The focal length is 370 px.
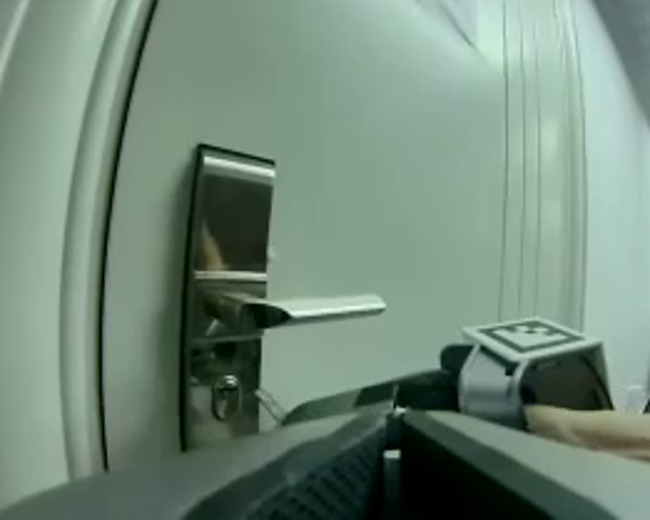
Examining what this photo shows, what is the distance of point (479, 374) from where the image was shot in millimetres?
176

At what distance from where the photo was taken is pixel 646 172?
5.671 ft

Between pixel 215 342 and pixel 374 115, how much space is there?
288 millimetres

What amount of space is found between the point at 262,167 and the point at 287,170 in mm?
30

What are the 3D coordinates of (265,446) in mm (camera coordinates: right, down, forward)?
(-15, 46, 89)

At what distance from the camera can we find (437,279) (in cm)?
48.1

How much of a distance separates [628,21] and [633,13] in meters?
0.08

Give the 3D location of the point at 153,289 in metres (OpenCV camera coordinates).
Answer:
(-0.130, 0.023, 0.280)

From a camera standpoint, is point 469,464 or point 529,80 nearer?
point 469,464

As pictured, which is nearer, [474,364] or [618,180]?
[474,364]

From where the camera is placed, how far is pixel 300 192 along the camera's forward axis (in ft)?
1.15

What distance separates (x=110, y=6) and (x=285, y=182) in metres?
0.20

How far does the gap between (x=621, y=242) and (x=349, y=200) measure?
144.8 cm

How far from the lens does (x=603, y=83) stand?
1.11 metres

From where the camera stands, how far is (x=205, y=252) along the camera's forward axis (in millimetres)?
295

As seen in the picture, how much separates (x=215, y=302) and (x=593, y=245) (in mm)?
1143

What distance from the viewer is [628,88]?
1.47 meters

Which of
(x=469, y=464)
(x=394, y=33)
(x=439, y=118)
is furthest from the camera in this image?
(x=439, y=118)

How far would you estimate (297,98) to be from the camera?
34.3cm

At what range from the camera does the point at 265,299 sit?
1.102 ft

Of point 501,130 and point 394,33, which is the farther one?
point 501,130

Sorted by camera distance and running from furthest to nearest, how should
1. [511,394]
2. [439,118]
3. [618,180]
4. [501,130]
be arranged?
1. [618,180]
2. [501,130]
3. [439,118]
4. [511,394]

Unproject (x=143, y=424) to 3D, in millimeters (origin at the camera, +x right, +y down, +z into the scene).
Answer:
(-144, 128, 277)
